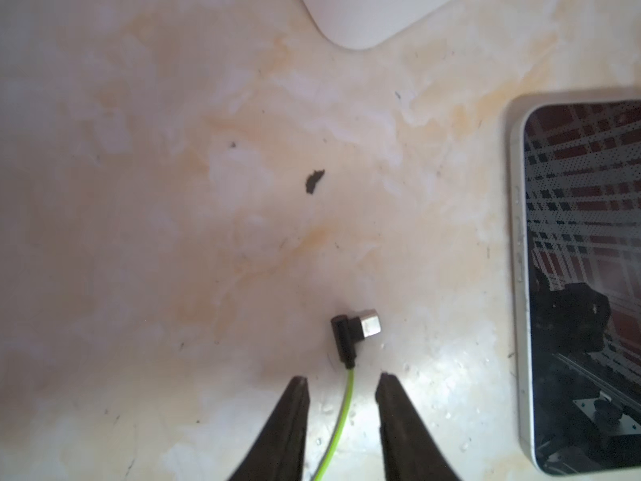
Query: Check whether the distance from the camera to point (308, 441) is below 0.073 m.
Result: no
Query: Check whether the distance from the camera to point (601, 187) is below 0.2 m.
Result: yes
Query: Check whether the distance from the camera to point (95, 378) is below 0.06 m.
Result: no
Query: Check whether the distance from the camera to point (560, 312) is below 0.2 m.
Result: yes
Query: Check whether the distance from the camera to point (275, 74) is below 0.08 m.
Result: no
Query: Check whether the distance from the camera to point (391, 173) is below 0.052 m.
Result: no
